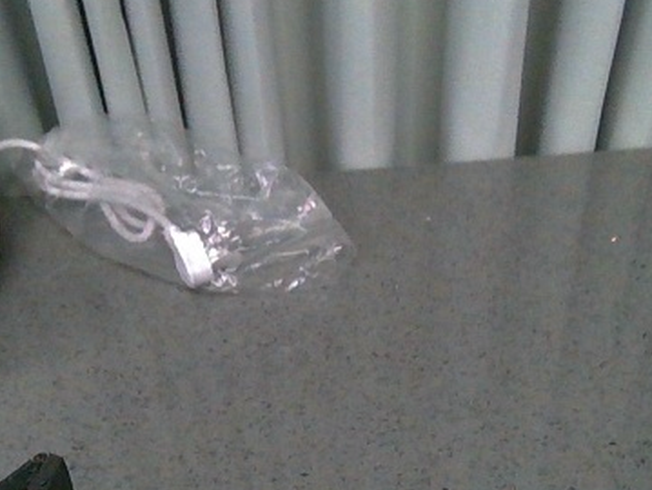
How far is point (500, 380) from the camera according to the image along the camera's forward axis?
36.6cm

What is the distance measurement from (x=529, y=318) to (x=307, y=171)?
24.5cm

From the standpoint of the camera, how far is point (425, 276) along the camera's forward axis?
0.450m

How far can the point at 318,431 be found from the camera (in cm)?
34.0

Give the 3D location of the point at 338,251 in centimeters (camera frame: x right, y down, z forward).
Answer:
(0.7, 0.5, 45.0)

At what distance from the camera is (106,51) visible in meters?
0.518

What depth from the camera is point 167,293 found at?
1.466ft

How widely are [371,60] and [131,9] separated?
173 millimetres

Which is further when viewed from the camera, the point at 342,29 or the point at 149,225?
the point at 342,29

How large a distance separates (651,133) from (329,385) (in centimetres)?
37.4

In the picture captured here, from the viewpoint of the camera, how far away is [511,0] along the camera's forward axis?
518 mm

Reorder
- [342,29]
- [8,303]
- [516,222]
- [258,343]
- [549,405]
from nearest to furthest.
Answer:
[549,405]
[258,343]
[8,303]
[516,222]
[342,29]

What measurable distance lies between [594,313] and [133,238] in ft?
0.945

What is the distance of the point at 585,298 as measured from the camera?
1.388ft

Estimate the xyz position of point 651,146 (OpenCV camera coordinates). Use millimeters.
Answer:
(257, -77, 594)

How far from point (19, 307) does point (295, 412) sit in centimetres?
20.2

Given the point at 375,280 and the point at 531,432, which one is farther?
the point at 375,280

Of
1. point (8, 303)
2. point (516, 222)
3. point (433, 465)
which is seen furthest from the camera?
point (516, 222)

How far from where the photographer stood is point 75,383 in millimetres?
376

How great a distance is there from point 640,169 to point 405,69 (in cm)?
19.1

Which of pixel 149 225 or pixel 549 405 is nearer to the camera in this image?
pixel 549 405

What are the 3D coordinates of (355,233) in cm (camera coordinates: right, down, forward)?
(1.9, -0.7, 50.1)

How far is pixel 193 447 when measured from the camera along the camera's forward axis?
33.3cm
